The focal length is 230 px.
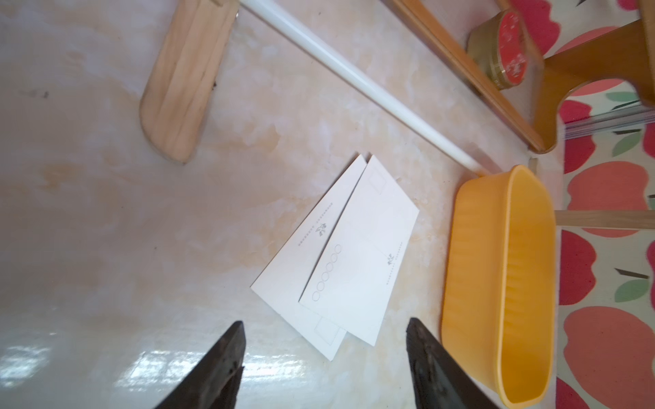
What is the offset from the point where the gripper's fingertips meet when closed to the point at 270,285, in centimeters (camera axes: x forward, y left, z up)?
(7.2, 3.9, -0.7)

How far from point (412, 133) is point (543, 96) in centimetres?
40.7

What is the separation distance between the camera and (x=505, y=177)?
0.253m

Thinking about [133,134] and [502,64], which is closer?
[133,134]

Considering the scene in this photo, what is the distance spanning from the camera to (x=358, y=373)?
0.678 ft

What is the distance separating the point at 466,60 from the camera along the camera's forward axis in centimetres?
28.8

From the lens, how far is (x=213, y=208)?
0.150 meters

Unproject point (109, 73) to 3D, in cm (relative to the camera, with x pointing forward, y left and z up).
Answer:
(12.3, 11.5, 6.4)

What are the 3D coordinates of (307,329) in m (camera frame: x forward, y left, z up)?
(0.181, 0.012, -0.095)

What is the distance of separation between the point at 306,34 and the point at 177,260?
0.178 m

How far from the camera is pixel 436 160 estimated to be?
0.943 ft

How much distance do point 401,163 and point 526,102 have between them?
0.405 meters

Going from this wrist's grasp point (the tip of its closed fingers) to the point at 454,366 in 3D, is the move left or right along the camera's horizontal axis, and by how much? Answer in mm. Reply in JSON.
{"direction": "right", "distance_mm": 39}

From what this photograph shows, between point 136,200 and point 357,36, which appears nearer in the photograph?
point 136,200

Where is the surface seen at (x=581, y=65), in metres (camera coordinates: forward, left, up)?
(0.420, -0.475, 0.232)

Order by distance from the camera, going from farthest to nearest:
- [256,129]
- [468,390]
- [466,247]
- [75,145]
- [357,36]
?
1. [466,247]
2. [357,36]
3. [256,129]
4. [75,145]
5. [468,390]

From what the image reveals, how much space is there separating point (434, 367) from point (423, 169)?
0.768ft

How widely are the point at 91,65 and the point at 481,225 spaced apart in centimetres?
34.3

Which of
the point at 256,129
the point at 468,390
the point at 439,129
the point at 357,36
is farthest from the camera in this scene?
the point at 439,129

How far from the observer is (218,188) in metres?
0.152

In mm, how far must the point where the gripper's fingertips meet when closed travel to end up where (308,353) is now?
107

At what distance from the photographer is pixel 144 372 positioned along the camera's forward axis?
12.8 cm

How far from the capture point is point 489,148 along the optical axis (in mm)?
367

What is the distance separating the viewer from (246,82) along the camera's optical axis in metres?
0.166

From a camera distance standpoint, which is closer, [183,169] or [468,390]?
[468,390]

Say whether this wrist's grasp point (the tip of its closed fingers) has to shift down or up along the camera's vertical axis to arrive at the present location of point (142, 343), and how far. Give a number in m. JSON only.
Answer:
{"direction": "down", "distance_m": 0.025}

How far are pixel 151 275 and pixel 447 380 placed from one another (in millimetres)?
150
